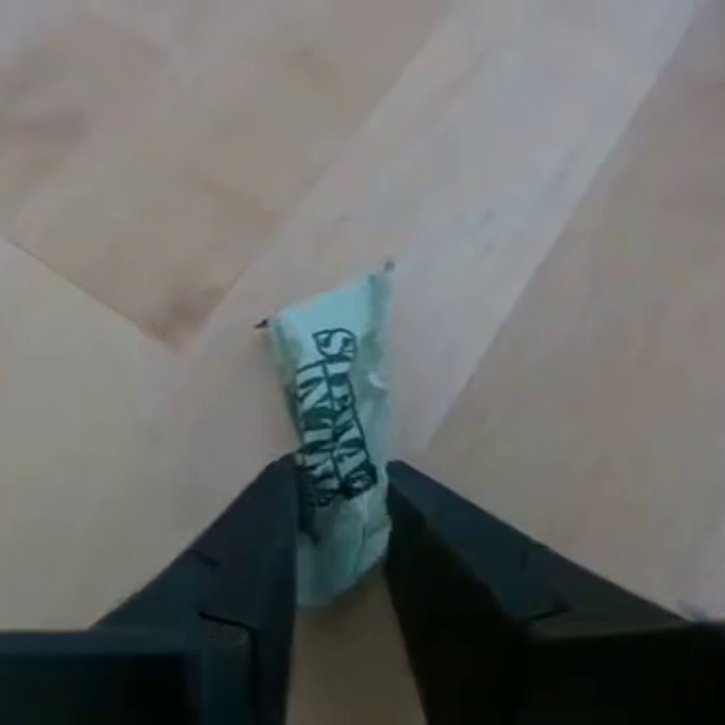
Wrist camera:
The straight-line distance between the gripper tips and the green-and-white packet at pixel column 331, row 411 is 0.6 in.
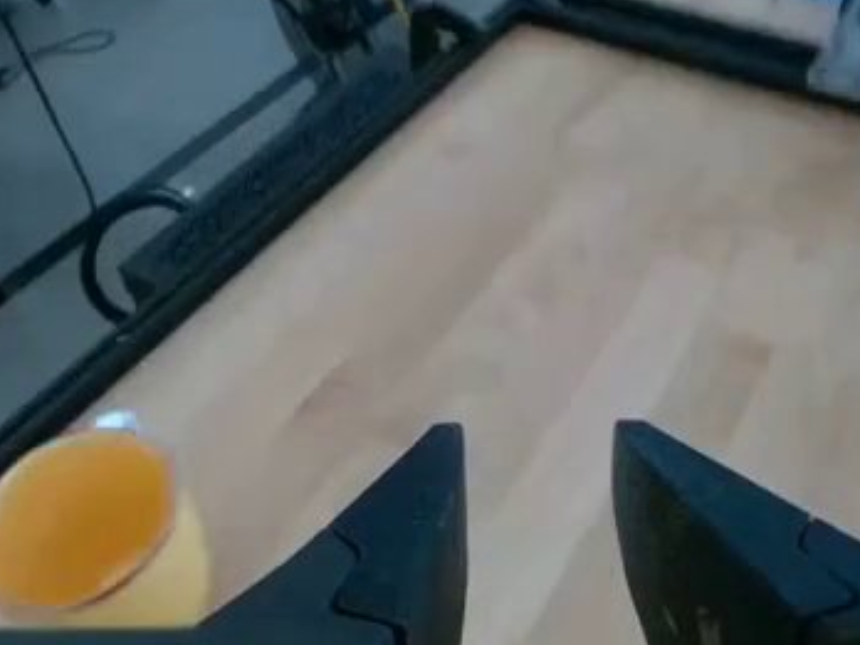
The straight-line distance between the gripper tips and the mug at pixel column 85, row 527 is 12.4 in.
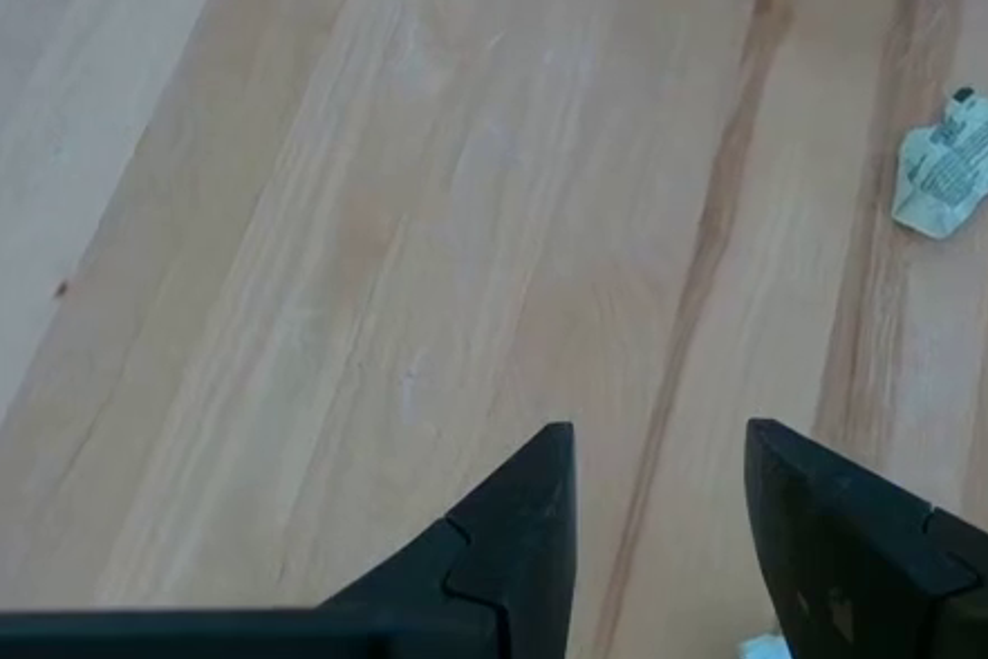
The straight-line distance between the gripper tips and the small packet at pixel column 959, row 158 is 7.0 in.
